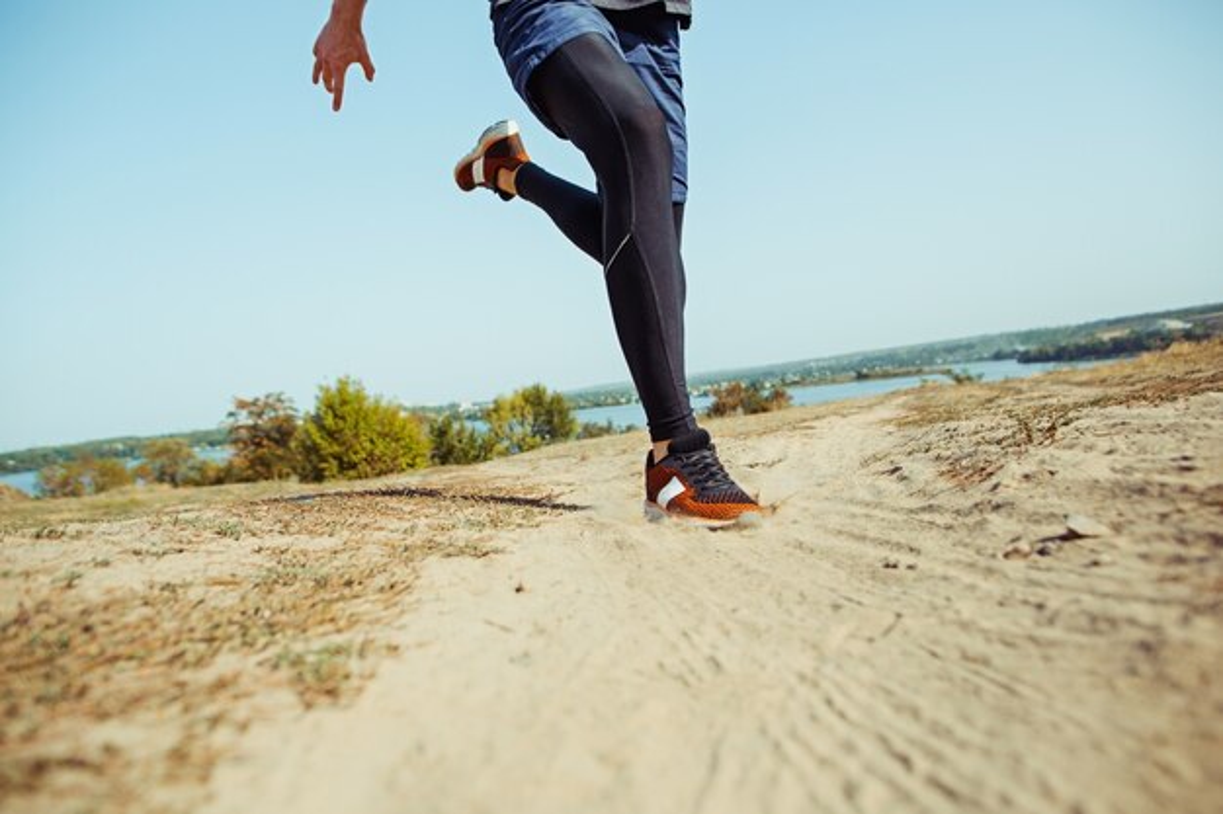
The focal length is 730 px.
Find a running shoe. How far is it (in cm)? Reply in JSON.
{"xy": [696, 485], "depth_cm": 141.3}
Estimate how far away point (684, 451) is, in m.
1.435
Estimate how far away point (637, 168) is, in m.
1.405
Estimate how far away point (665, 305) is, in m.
1.423
